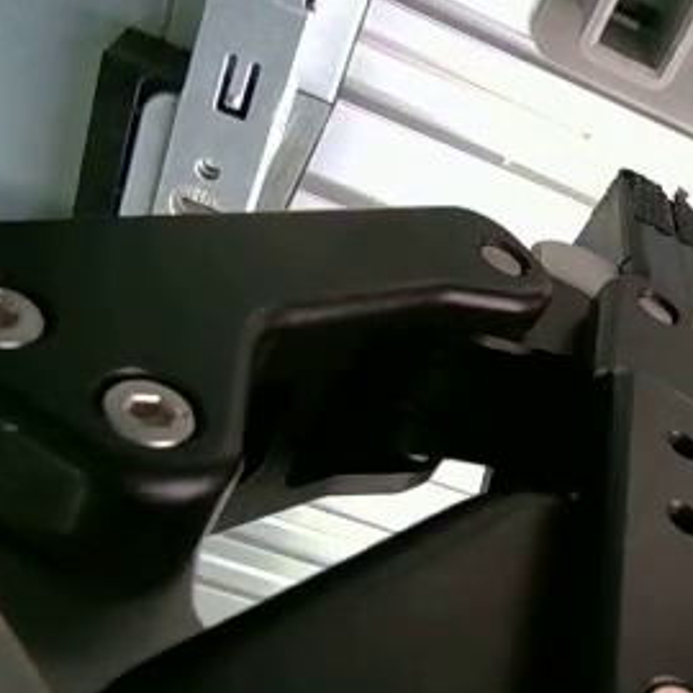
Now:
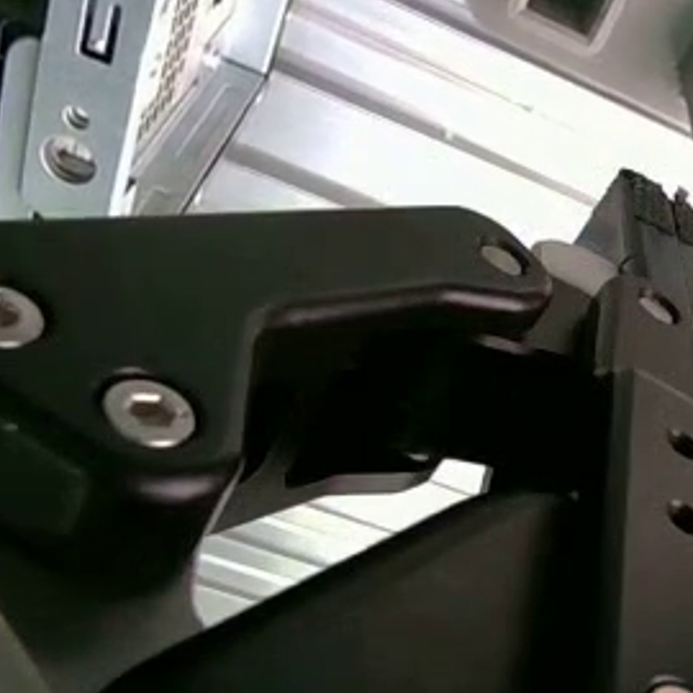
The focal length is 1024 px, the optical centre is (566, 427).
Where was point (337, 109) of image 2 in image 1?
[399, 136]
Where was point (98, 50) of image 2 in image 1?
[234, 106]
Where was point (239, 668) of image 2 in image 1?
on the gripper
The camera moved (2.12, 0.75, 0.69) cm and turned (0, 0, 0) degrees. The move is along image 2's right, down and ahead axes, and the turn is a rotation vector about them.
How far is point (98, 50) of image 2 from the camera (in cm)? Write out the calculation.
Match in image 1: (234, 106)
Lens distortion: small
With the camera's turn undone = (234, 106) rotated by (0, 0, 0) degrees = (234, 106)
Disparity in x = 234 − 98 = 136 px
Pixels from centre = 234 − 566 = -332 px
Depth = (focal length × move right − pixels from centre × move ahead) / disparity = (1024 × 2.12 − (-332) × 0.69) / 136 = (2170.88 − (-229.08)) / 136 = 2399.96 / 136 = 17.6 cm
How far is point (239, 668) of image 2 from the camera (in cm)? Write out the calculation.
Match in image 1: it moves with the camera, so can't triangulate
Estimated depth ≈ 6.5 cm
